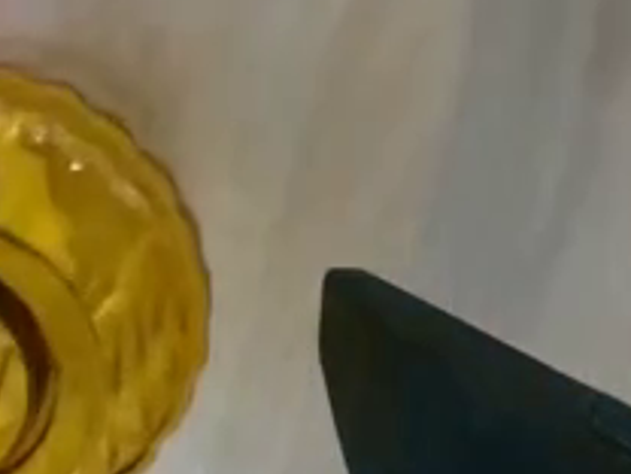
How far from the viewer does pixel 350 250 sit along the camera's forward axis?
19.8 cm

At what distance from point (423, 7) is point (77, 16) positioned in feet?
0.211

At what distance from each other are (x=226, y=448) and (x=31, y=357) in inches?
3.91

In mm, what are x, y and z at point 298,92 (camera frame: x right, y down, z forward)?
(-4, -27, 189)

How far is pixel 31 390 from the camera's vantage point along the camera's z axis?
0.361 ft

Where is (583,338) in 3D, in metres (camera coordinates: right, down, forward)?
(0.061, 0.023, 0.260)

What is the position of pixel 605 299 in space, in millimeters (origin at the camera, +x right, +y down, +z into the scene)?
(66, 14, 259)

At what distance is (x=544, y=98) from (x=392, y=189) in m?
0.065

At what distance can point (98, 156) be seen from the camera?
117 millimetres

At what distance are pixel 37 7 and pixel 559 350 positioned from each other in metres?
0.153

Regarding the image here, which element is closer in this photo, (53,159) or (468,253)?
(53,159)

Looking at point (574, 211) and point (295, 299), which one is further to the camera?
point (574, 211)

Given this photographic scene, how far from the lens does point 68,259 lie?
11.1 centimetres

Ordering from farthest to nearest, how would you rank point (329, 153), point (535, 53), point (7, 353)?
1. point (535, 53)
2. point (329, 153)
3. point (7, 353)

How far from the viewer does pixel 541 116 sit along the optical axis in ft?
0.806

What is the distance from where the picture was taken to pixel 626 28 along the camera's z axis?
0.244 meters

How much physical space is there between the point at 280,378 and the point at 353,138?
0.162 ft

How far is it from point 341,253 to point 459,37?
0.046 meters

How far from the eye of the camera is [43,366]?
110 millimetres

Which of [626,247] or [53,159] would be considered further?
[626,247]

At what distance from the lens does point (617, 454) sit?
7.4cm

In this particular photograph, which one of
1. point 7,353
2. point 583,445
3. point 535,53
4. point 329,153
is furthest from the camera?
point 535,53

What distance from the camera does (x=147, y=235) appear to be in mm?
119
